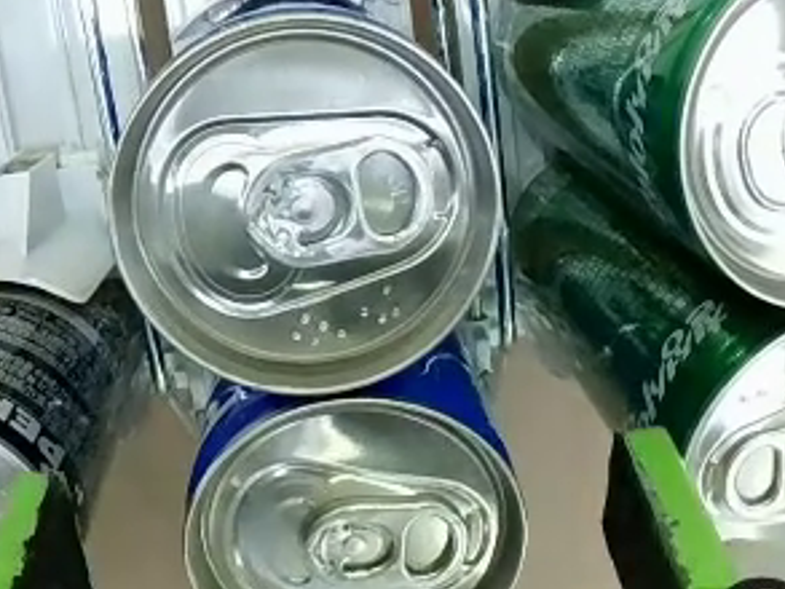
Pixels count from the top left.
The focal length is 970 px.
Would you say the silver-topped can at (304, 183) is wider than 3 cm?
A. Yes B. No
A.
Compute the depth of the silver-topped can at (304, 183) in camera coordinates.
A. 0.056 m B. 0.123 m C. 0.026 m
B.
